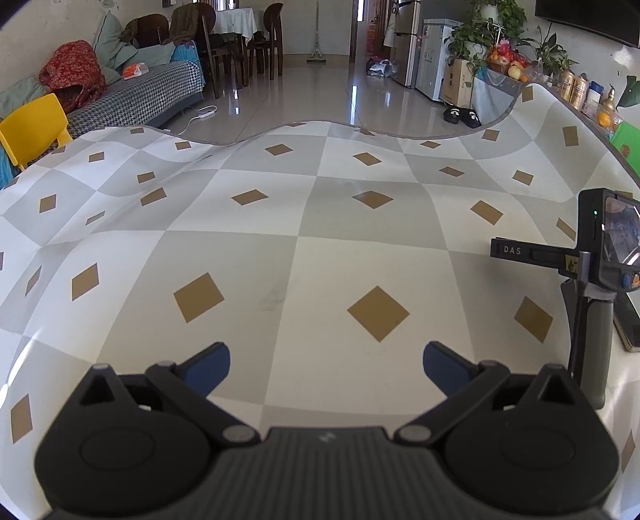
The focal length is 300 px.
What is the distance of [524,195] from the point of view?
0.46m

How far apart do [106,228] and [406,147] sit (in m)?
0.64

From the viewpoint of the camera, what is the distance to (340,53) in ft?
11.98

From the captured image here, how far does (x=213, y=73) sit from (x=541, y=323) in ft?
7.91

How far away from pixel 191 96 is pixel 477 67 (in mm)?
1923

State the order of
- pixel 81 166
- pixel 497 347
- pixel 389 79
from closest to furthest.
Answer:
pixel 497 347 < pixel 81 166 < pixel 389 79

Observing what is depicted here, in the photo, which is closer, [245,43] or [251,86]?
[245,43]

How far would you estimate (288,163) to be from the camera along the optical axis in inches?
19.92

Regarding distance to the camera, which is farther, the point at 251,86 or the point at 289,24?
the point at 289,24

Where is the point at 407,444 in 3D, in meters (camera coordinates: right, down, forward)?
(0.018, 0.037, 0.057)

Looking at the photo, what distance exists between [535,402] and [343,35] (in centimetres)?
499.0

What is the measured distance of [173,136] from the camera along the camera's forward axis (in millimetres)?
734

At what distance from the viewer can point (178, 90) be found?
4.608ft

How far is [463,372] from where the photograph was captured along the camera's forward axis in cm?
10.2

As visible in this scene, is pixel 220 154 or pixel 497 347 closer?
pixel 497 347

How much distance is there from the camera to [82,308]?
251 mm

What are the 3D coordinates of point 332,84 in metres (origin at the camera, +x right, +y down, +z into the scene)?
(0.055, -1.771, 2.354)

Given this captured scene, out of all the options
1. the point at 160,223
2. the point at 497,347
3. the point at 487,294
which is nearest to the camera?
the point at 497,347

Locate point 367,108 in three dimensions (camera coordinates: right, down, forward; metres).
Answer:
(0.287, -1.165, 1.832)

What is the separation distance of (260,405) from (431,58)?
2644mm

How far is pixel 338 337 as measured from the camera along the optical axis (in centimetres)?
24.9

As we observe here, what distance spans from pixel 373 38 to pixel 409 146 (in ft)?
14.27

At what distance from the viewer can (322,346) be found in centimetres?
24.2
